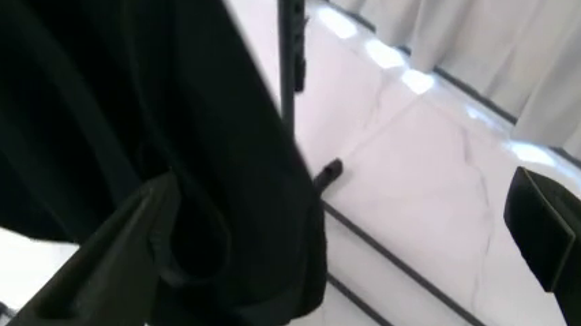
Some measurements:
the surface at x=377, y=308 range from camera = 100.9 centimetres
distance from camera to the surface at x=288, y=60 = 71.1 centimetres
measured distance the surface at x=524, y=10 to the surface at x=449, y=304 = 80.2 centimetres
